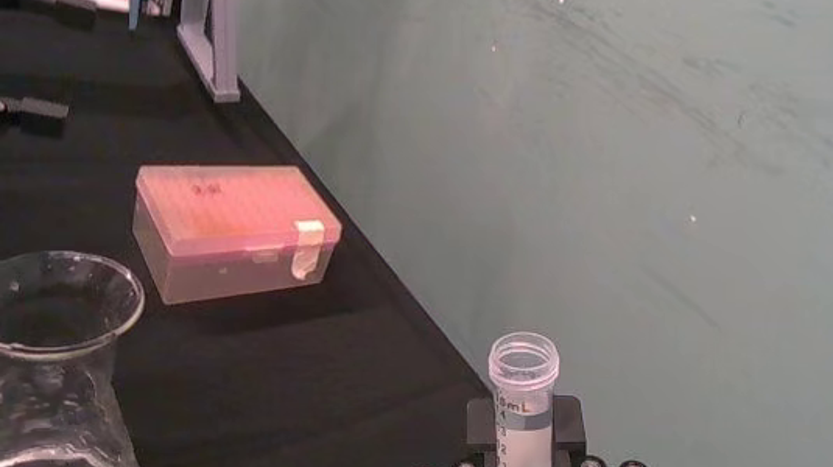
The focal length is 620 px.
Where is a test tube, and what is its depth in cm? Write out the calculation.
Location: (523, 363)
Edge pixels: (497, 437), (551, 437)
Size in pixels = 551 − 497 = 54 px
Physical size ≈ 1.3 cm
Distance = focal length × physical size ÷ size in pixels = 620 × 1.3 ÷ 54 = 14.9 cm
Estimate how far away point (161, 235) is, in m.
0.379
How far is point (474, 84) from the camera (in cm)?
92.9
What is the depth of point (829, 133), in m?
0.592
